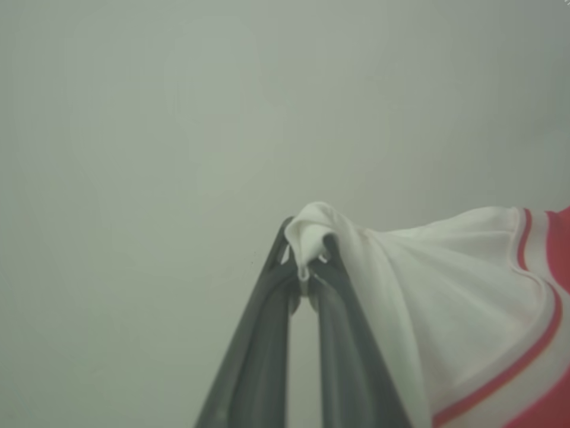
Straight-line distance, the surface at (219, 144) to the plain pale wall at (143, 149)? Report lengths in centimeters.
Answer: 11.8 centimeters
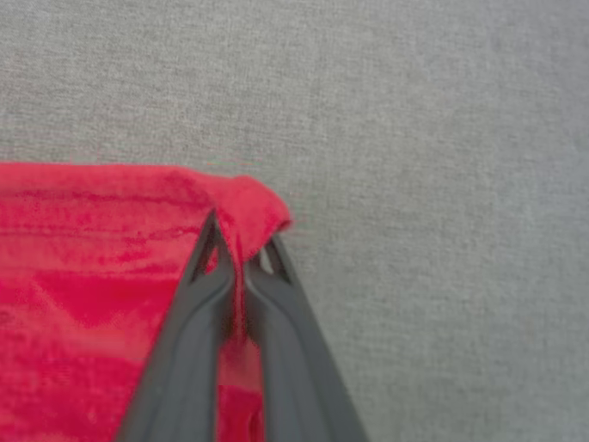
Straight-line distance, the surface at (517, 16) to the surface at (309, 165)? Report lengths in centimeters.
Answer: 15.0 centimeters
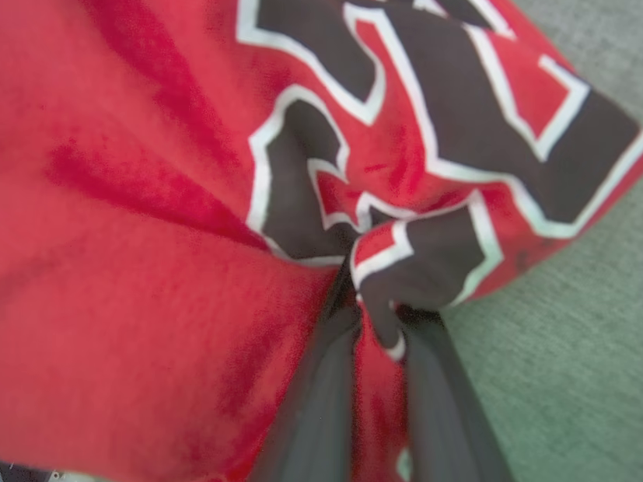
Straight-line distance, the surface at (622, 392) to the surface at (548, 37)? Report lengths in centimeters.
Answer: 8.1 centimeters
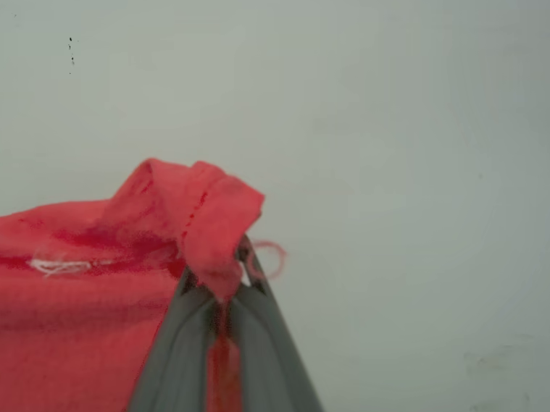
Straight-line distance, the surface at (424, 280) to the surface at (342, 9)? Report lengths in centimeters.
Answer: 37.1 centimeters
